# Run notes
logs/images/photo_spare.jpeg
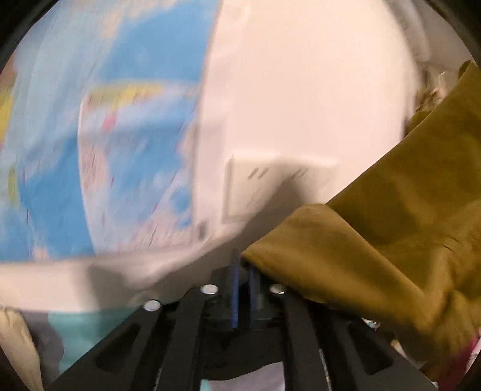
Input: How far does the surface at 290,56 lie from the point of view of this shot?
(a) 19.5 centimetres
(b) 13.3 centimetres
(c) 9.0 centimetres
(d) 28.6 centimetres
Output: (a)
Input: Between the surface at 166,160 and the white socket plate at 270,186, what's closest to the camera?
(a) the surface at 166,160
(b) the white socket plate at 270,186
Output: (a)
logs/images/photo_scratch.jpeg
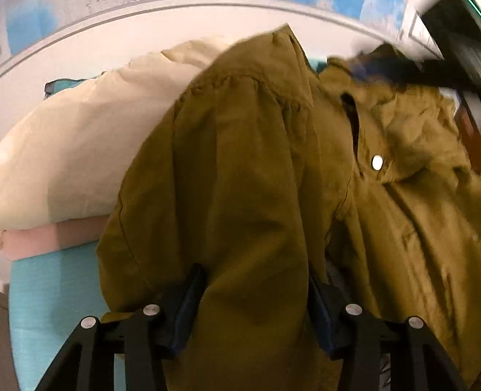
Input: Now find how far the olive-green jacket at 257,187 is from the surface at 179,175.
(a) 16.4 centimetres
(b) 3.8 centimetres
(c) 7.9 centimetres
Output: (b)
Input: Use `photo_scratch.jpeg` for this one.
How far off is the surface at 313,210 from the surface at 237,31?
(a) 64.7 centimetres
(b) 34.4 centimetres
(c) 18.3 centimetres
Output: (b)
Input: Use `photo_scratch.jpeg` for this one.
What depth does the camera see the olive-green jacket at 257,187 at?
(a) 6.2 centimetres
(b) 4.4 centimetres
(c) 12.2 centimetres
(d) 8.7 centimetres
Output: (d)
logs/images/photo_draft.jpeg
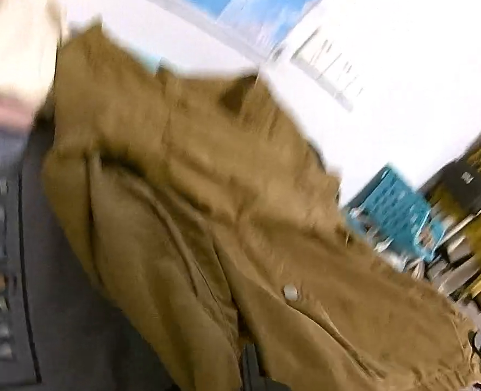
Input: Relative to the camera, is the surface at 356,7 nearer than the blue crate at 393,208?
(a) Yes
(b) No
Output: (a)
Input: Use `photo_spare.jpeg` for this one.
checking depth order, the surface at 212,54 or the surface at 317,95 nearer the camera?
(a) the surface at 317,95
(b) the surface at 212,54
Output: (b)
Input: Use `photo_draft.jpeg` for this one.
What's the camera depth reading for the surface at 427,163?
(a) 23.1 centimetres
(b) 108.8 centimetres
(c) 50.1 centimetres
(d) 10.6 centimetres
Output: (b)
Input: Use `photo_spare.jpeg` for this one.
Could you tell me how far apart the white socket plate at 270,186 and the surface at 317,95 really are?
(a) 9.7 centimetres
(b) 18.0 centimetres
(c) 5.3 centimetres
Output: (b)
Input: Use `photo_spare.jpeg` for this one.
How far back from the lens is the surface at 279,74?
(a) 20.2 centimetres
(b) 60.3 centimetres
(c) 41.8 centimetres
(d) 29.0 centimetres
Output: (a)
